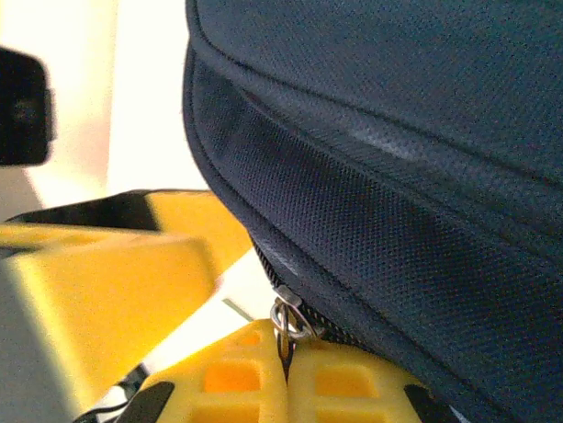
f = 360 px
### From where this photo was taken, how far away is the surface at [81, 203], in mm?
It's about 162 mm away.

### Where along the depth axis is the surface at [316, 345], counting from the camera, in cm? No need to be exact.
Approximately 8 cm.

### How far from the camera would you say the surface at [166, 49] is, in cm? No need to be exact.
Around 40 cm.

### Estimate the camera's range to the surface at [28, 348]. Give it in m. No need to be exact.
About 0.07 m.

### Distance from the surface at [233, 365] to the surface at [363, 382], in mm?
About 25 mm, straight-line.

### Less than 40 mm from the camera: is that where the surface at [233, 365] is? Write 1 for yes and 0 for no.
0

